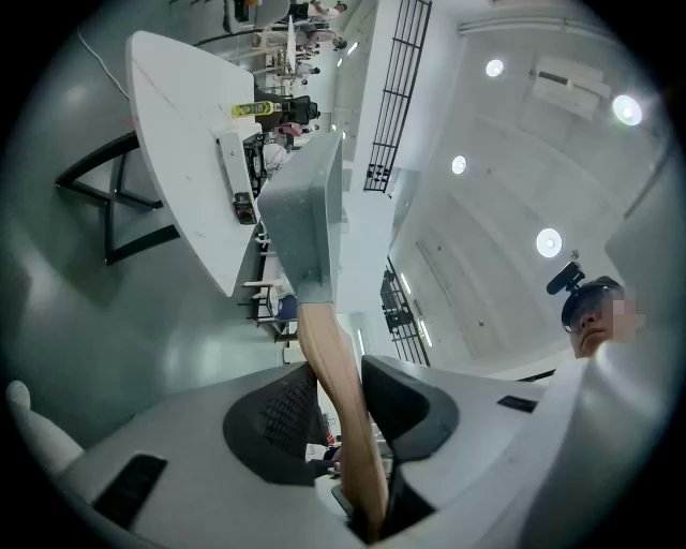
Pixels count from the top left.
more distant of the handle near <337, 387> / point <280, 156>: point <280, 156>
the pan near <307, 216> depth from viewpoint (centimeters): 8.1
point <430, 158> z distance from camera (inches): 178.5
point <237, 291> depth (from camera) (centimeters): 206.8
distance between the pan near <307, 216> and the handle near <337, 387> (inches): 4.2
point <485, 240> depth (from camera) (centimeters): 379.3
